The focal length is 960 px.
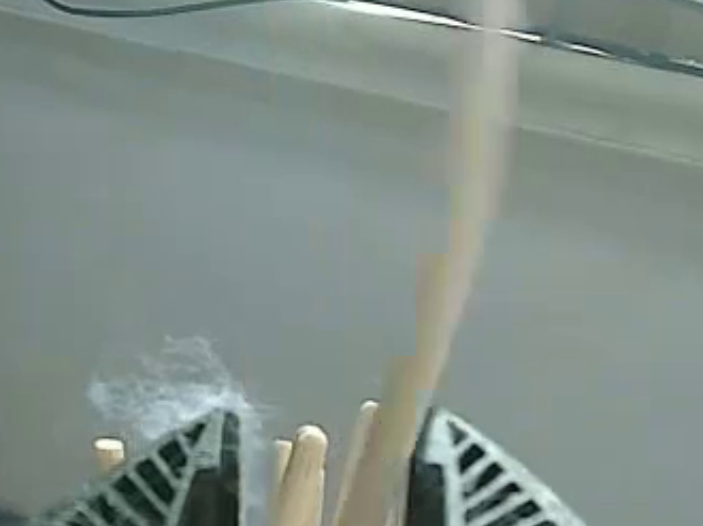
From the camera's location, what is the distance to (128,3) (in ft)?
1.176

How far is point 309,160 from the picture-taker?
1.278ft

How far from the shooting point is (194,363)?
426mm

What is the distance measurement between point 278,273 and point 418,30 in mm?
121

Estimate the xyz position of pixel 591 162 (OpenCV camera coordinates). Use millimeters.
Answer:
(88, -37, 357)

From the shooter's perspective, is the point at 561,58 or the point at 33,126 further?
the point at 33,126

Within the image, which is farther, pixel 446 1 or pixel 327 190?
pixel 327 190

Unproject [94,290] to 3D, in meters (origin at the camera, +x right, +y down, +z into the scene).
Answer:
(-0.117, 0.013, 0.433)

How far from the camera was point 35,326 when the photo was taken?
446 millimetres

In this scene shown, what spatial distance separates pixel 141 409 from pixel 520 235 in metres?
0.192

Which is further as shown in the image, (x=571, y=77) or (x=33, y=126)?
(x=33, y=126)

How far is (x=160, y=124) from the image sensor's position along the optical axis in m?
0.405

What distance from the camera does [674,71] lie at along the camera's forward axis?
32.1 centimetres

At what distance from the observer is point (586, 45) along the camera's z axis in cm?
33.2

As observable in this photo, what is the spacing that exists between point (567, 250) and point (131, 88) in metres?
0.193

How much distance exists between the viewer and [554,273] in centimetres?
37.3

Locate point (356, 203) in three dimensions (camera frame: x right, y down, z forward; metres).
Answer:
(0.002, -0.024, 0.389)

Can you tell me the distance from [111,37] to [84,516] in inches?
12.92

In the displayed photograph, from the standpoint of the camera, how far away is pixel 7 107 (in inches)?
16.71

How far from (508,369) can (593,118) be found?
10.9cm

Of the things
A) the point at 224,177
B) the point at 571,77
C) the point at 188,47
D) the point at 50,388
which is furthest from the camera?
the point at 50,388

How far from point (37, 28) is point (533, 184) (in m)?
0.221

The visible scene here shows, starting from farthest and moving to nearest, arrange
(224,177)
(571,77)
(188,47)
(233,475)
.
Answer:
(224,177) > (188,47) > (571,77) > (233,475)
